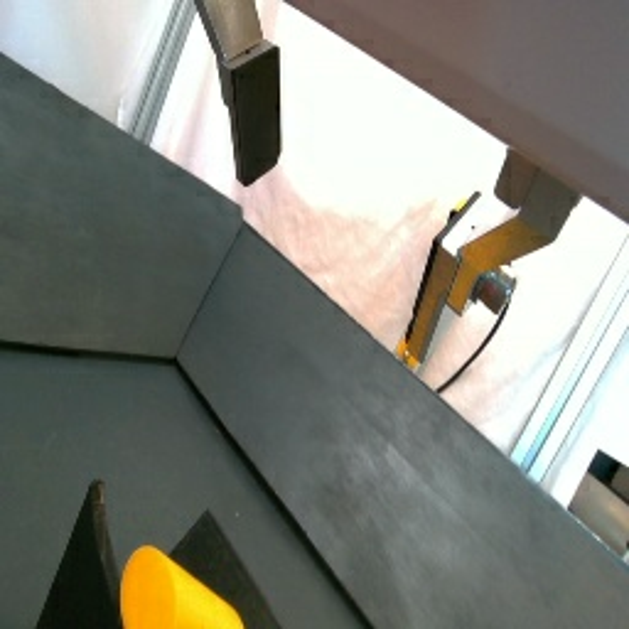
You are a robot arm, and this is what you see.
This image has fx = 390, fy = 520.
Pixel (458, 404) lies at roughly 53 cm from the camera.
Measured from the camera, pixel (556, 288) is 49 cm away.
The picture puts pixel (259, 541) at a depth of 34 cm.
